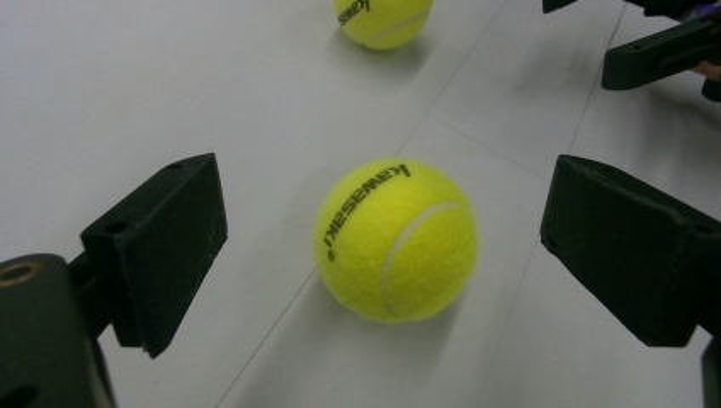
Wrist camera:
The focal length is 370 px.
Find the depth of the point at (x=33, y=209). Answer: 17 centimeters.
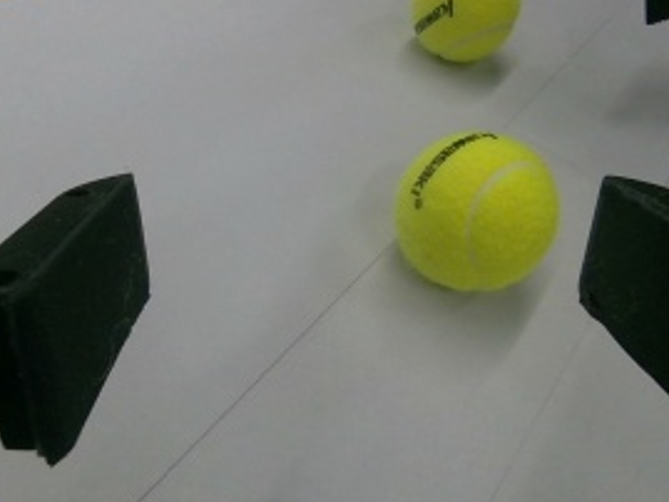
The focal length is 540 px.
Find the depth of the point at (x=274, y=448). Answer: 19 centimeters.
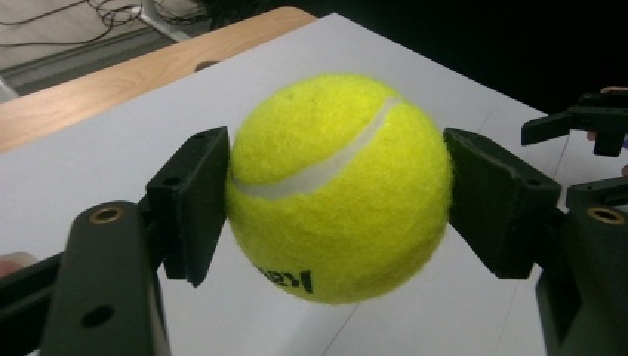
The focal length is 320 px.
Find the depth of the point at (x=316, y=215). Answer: 6 centimeters.
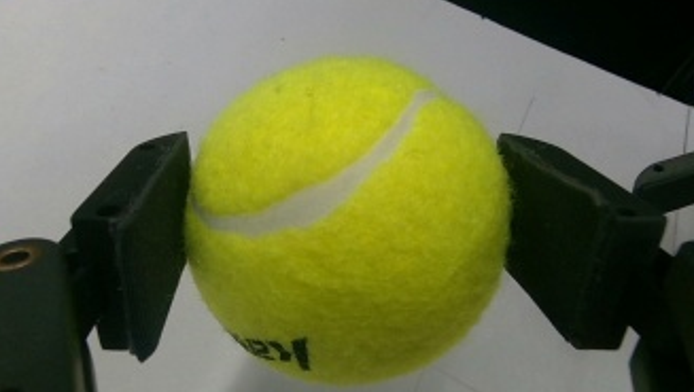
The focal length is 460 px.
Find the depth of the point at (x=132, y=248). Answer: 7 centimeters.
